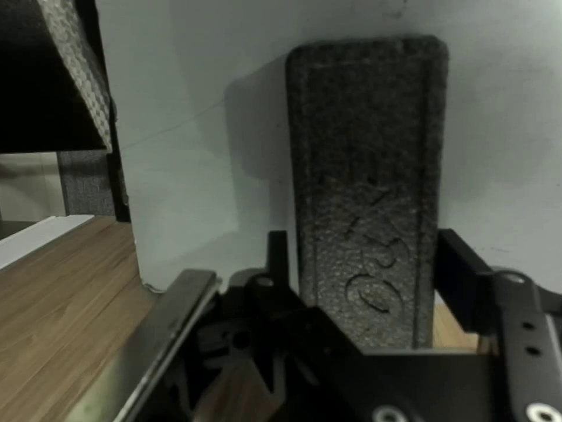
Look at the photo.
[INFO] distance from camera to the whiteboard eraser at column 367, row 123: 14.4 centimeters
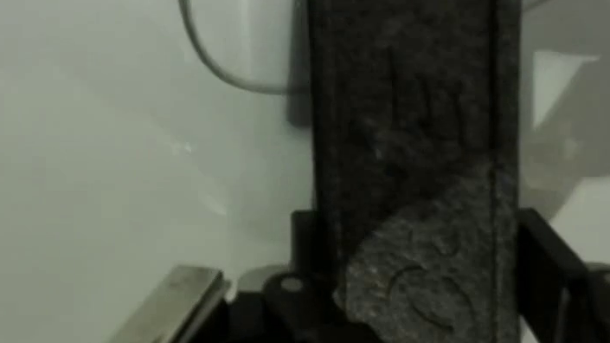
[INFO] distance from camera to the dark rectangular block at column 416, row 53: 15.0 centimeters
